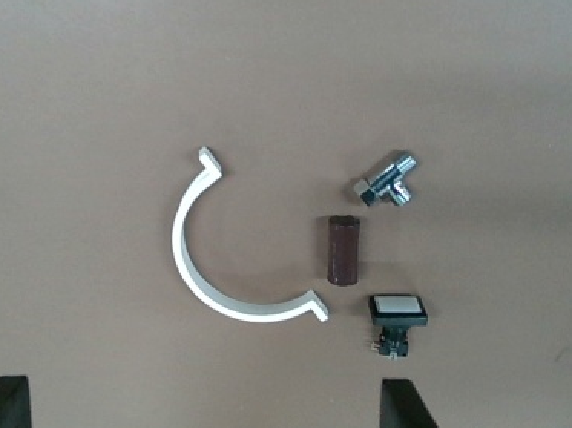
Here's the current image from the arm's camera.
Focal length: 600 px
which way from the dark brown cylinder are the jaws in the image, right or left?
Left

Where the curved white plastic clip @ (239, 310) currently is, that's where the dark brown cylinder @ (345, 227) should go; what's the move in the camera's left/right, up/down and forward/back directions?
Left: 96 mm, down: 82 mm, forward: 36 mm

